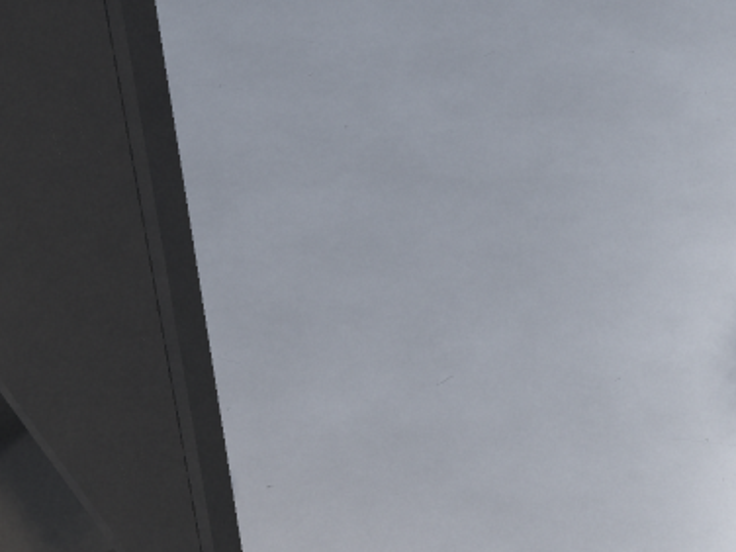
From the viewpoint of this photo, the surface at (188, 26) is 112 centimeters away.
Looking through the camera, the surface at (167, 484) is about 60 centimeters away.
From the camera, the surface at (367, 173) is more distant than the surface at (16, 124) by 43 centimeters.
